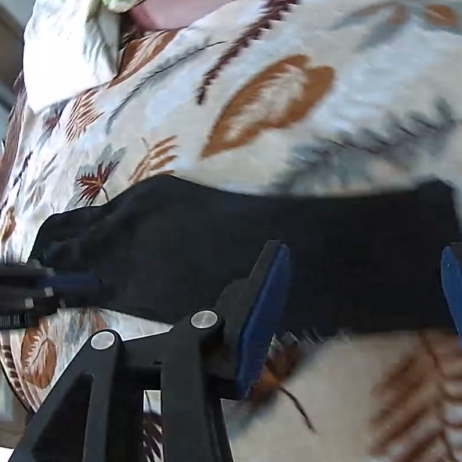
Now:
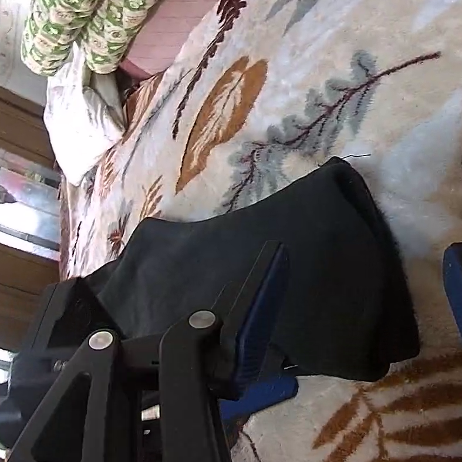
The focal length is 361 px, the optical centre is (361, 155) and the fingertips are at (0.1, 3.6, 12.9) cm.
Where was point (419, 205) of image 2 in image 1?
out of view
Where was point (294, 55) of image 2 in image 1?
[369, 76]
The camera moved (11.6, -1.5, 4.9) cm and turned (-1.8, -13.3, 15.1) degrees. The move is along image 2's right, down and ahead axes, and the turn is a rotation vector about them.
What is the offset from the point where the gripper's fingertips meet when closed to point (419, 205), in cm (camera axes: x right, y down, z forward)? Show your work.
Match in image 1: out of view, so can't triangulate
Depth ≈ 15.9 cm
Right of the camera = (x − centre x) × depth ÷ focal length = (419 − 361) × 15.9 ÷ 361 = 2.6 cm
Down from the camera = (y − centre y) × depth ÷ focal length = (205 − 155) × 15.9 ÷ 361 = 2.2 cm
Offset = (right, down, depth) − fingertips = (2.6, 2.2, 15.9) − (0.1, 3.6, 12.9) = (2.5, -1.4, 3.0) cm
Between the fingers? no
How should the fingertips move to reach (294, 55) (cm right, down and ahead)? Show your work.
Match in image 1: (369, 76)
Lens distortion: small
Without the rotation = (369, 76) rotated by (1.8, 13.3, -15.1) degrees = (431, 51)
Parallax in x = 431 − 294 = 137 px
Pixels from centre = 431 − 361 = 70 px
Depth = (focal length × move right − pixels from centre × move ahead) ÷ parallax = (361 × 11.6 − 70 × 4.9) ÷ 137 = (4187.6 − 343) ÷ 137 = 3844.6 ÷ 137 = 28.1 cm
Right of the camera ≈ -5.4 cm
Down from the camera ≈ -8.1 cm
Offset = (right, down, depth) − fingertips = (-5.4, -8.1, 28.1) − (0.1, 3.6, 12.9) = (-5.5, -11.7, 15.2) cm
Between the fingers? no
